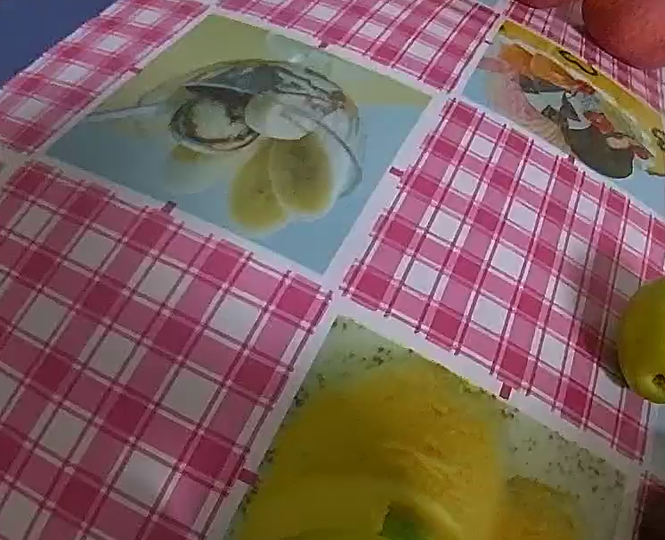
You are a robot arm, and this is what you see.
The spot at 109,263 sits 16 cm from the camera.
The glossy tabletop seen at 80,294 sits 15 cm from the camera.
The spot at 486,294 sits 18 cm from the camera.
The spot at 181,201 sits 18 cm from the camera.
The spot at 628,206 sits 23 cm from the camera.
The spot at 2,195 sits 17 cm from the camera.
